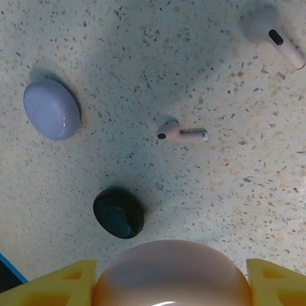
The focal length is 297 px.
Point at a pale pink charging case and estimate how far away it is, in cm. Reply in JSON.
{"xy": [169, 289], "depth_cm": 7.5}
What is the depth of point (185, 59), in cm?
16.6
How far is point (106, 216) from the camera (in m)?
0.26
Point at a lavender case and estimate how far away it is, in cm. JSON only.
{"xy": [51, 109], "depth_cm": 21.8}
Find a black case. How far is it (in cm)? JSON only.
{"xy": [118, 213], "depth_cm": 24.6}
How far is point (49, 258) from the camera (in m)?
0.43
